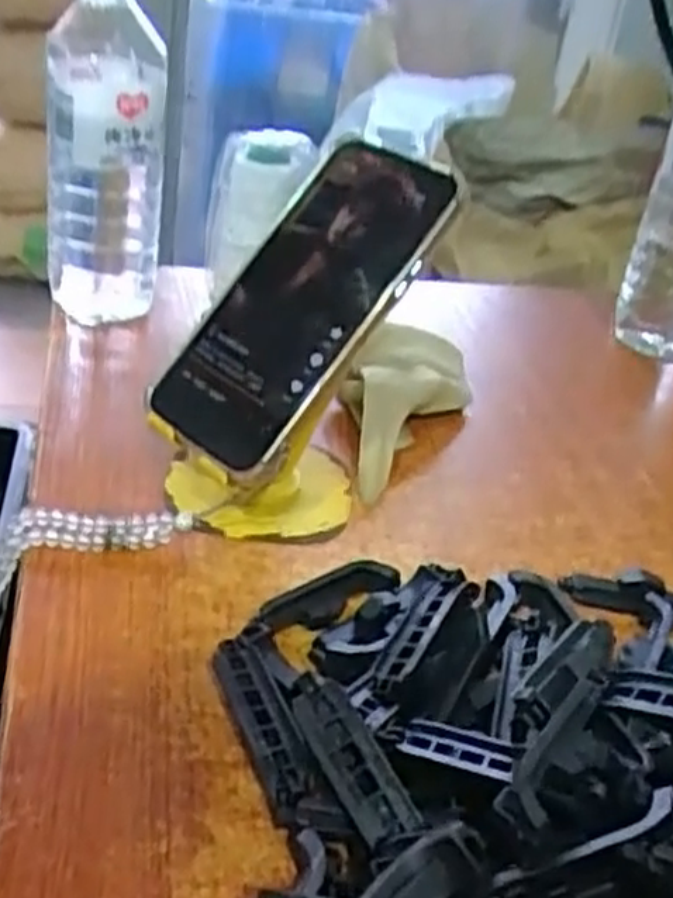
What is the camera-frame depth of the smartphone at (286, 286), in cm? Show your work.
Edges: (415, 160), (195, 449)
True span across the line of sight ≈ 16.6 cm
Span in pixels = √((415 − 195)² + (449 − 160)²) = 363 px
Focal length ≈ 990 px
Distance from the camera = focal length × true span ÷ span in pixels = 990 × 16.6 ÷ 363 = 45.3 cm
